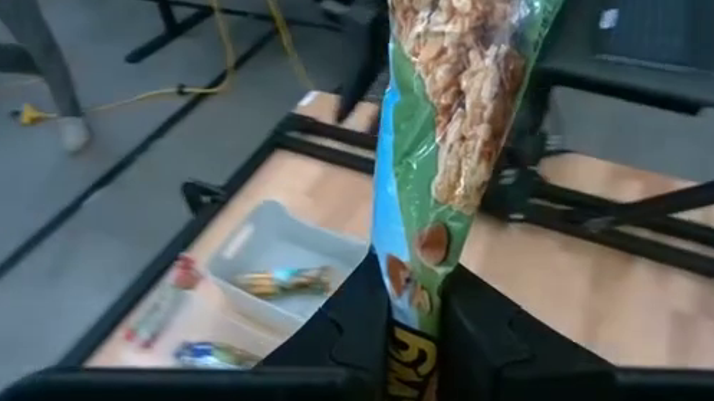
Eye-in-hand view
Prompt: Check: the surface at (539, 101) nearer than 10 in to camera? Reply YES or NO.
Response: NO

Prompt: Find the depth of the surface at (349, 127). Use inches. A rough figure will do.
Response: 33 in

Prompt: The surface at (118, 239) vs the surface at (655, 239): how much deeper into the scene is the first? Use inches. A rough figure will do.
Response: 45 in

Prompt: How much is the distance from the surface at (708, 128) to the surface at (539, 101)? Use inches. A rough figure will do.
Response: 78 in

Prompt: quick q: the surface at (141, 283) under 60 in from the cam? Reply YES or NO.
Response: YES

